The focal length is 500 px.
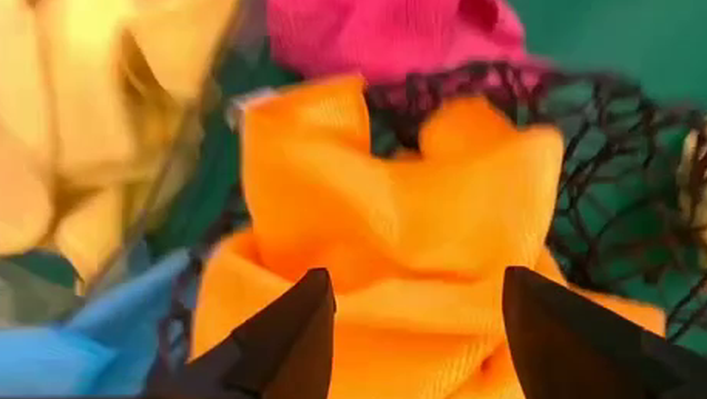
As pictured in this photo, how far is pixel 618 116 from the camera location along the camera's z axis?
234mm

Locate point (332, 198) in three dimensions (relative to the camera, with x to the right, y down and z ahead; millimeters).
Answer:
(-8, 0, 199)

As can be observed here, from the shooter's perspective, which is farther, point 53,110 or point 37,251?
point 37,251

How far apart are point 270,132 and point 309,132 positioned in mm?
15

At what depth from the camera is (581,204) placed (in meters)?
0.298

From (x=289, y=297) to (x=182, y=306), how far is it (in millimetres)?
147

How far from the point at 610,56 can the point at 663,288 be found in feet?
0.505

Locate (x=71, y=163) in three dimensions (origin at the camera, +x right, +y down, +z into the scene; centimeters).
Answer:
(-14.0, -1.8, 25.2)

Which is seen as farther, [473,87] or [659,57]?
[659,57]

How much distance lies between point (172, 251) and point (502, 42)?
0.784 ft

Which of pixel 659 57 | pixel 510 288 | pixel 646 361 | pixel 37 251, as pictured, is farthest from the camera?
pixel 659 57

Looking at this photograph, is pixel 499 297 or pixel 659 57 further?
pixel 659 57

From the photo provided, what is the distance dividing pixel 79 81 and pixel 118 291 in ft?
0.318

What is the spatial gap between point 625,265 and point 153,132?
27.9 cm

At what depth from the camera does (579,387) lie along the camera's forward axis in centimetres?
7.2

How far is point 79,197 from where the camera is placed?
0.896 ft

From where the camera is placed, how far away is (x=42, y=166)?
24.8cm

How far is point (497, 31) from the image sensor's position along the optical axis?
0.987 ft

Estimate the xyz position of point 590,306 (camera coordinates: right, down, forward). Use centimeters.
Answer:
(3.9, 1.8, 8.1)

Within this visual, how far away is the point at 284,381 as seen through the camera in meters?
0.067

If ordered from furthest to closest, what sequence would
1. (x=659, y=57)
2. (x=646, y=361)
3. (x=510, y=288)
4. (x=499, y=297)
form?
(x=659, y=57), (x=499, y=297), (x=510, y=288), (x=646, y=361)

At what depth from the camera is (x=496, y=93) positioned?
235mm

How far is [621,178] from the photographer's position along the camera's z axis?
10.93 inches
